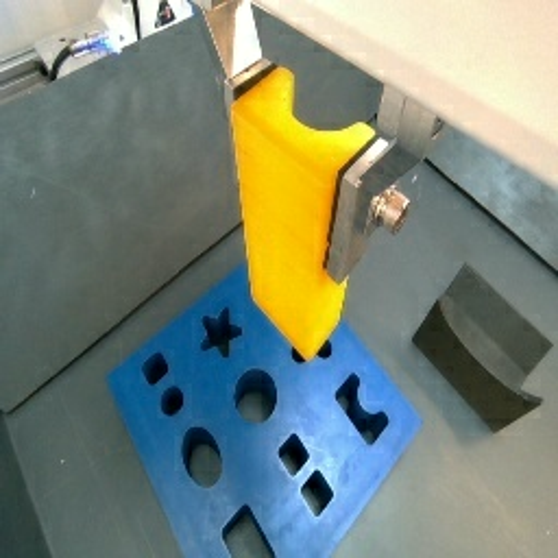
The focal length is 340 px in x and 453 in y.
Need depth of the point at (234,96) from the camera. In centimeters, please. Leave out the unit.
=> 12.6
Say the depth of the point at (107,195). In centimeters, please. Leave out the unit.
=> 38.4
Do you think the point at (334,352) or the point at (182,293) is closer to the camera?
=> point at (334,352)
depth check: the point at (487,208) beyond the point at (275,227)? Yes or no?
=> Yes.
For this image, is the point at (506,253) less than 30 cm away from the camera? Yes or no?
=> No.
Length of the straight line joining the point at (234,96) and the point at (334,352) (centimeters)? Leave out the unit.
=> 26.9
